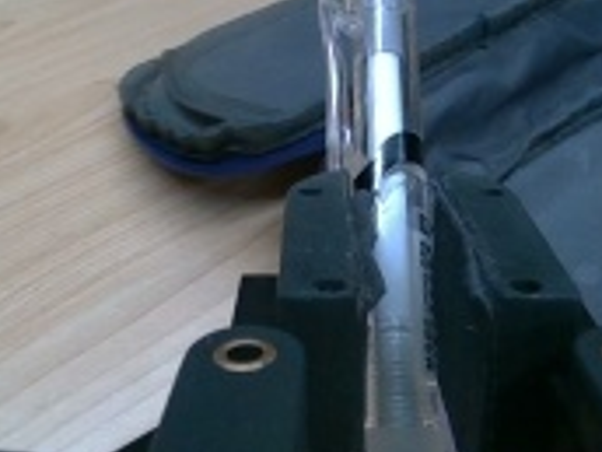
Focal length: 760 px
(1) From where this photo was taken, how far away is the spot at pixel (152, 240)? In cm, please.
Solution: about 23.5 cm
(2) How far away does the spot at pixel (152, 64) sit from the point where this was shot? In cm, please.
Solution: about 27.3 cm
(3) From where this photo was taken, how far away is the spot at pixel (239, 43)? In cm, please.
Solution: about 27.3 cm
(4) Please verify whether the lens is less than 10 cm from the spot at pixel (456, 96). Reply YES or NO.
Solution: NO
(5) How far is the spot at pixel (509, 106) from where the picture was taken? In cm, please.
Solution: about 24.7 cm
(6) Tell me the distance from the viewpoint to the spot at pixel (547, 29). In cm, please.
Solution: about 25.0 cm
